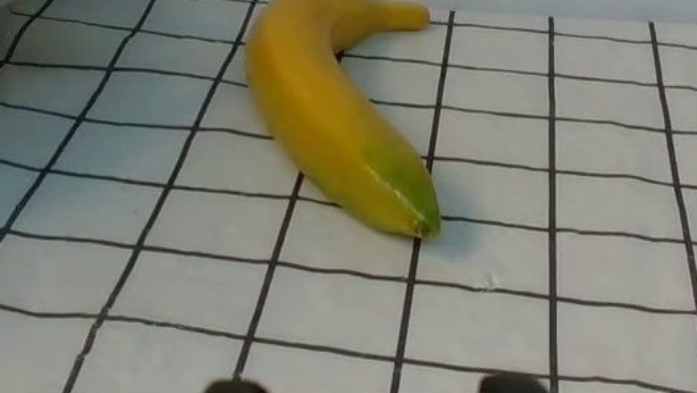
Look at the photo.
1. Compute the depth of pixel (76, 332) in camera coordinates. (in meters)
0.377 m
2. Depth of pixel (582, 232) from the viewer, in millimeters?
431 mm
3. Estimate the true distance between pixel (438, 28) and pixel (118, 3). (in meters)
0.155 m
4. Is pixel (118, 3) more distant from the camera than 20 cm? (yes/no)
yes
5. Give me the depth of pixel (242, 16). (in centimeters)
56.8 cm
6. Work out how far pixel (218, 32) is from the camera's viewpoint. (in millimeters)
555 mm
